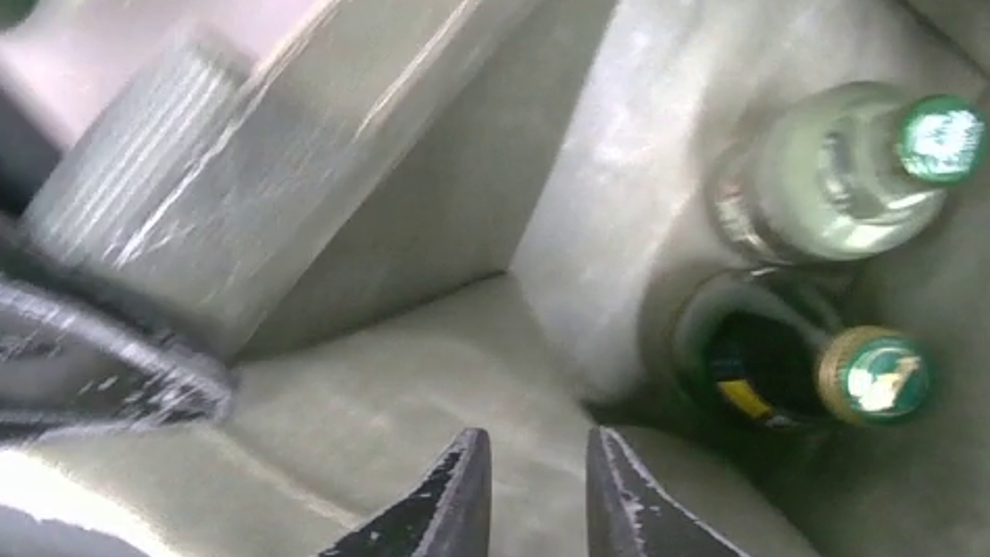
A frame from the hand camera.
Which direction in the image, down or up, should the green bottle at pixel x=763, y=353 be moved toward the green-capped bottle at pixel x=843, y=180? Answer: up
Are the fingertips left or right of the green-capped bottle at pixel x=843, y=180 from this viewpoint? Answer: left
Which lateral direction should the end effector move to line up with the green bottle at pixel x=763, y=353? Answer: right
